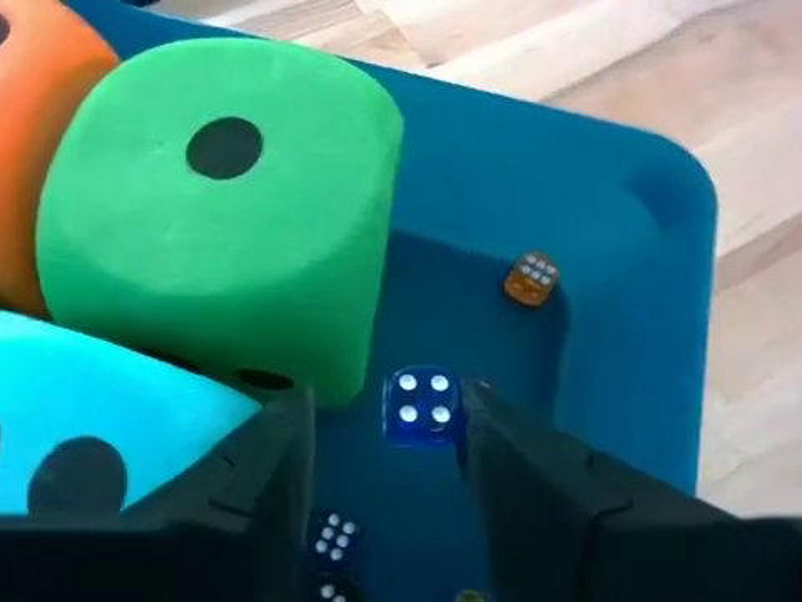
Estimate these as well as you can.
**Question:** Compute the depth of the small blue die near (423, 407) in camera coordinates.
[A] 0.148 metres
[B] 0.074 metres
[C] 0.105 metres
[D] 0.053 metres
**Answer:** C

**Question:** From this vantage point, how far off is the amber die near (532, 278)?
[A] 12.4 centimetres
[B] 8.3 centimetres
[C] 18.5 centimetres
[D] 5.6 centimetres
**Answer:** C

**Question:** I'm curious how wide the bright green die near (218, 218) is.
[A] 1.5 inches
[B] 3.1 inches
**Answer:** B

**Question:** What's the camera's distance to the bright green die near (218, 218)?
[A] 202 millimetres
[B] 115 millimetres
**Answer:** B

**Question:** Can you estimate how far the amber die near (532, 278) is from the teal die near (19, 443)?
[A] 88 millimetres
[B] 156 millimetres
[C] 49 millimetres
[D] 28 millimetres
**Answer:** B

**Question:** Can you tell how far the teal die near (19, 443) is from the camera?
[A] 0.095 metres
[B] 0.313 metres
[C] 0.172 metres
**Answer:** A

